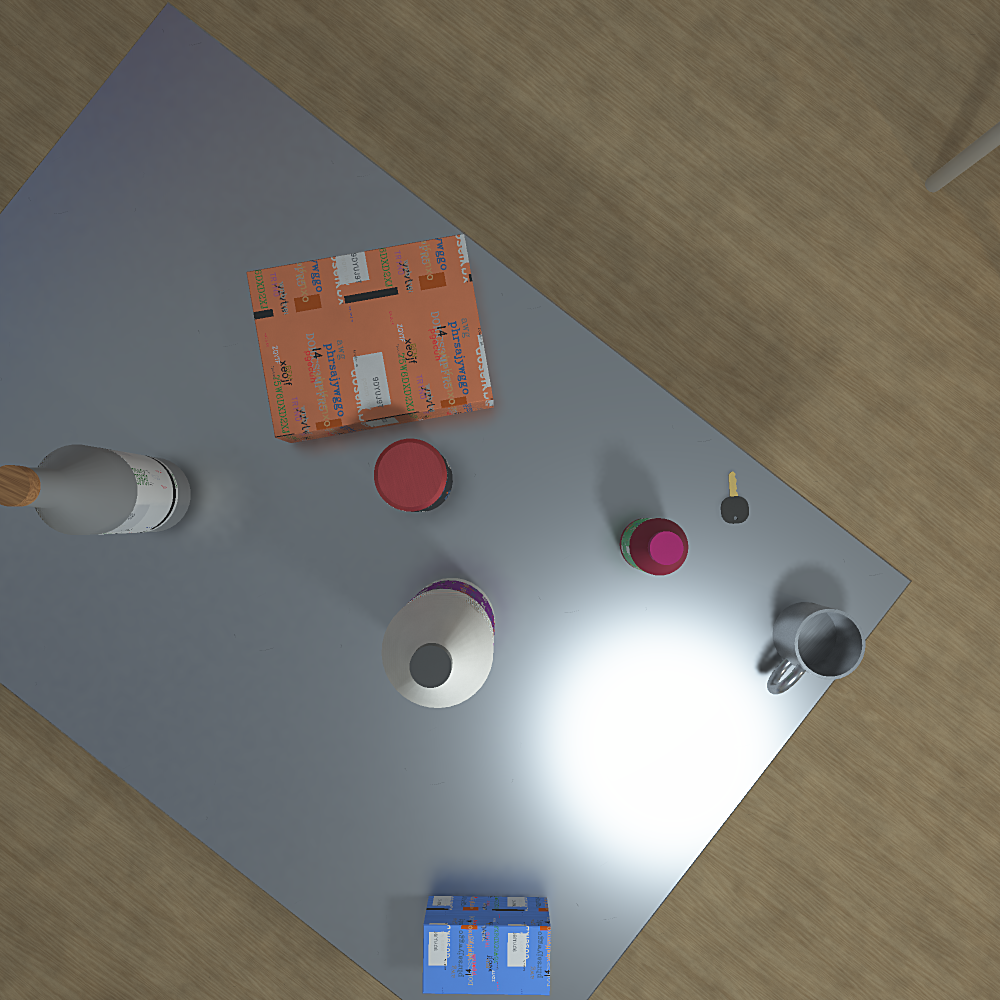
Operator: Camera-to-box at (370, 339) range?
a: 0.952 meters
b: 1.402 meters
c: 2.064 meters
d: 0.647 meters
Robot: a
Operator: From where this photo was taken, how far away is the surface at (581, 387)?
a: 2.157 meters
b: 1.487 meters
c: 0.706 meters
d: 1.025 meters
Robot: d
Operator: Along the viewing direction, how far away is the mug at (818, 644)?
a: 3.203 meters
b: 1.490 meters
c: 2.185 meters
d: 1.016 meters
Robot: d
Operator: What's the distance from my viewpoint to the surface at (632, 166)?
a: 2.597 meters
b: 1.156 meters
c: 0.771 meters
d: 1.732 meters
Robot: d
Operator: The box at (370, 339) from the bottle at (654, 545), distance?
a: 0.723 meters
b: 0.329 meters
Robot: b
Operator: Checking: how far is the bottle at (654, 545) from my camera right now?
a: 1.781 meters
b: 7.052 meters
c: 0.895 meters
d: 3.544 meters
Robot: c
Operator: the depth at the can at (412, 476)?
a: 0.901 meters
b: 0.533 meters
Robot: a
Operator: Would the surface at (890, 364) be farther from the viewpoint than the surface at (521, 307)?
a: Yes
b: No
Robot: a
